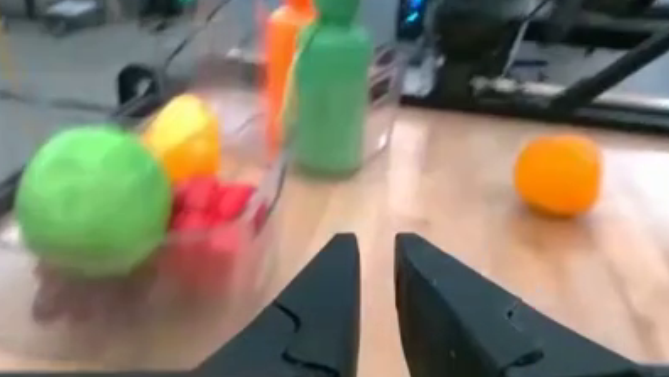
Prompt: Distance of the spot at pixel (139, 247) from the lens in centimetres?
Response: The camera is 27.8cm from the spot at pixel (139, 247).

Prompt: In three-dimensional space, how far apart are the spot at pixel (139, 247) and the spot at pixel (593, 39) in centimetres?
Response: Just about 102.2cm.

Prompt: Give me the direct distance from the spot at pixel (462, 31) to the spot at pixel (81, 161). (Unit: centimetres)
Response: I get 55.4cm.

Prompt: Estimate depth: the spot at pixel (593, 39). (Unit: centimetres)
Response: Close to 104.4cm.

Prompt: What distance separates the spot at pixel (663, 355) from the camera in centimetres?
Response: The depth is 35.7cm.

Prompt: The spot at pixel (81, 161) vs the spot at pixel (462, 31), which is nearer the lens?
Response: That's the spot at pixel (81, 161).

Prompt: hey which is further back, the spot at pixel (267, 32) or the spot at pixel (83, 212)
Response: That would be the spot at pixel (267, 32).

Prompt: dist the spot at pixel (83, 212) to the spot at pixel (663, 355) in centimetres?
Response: roughly 35.8cm

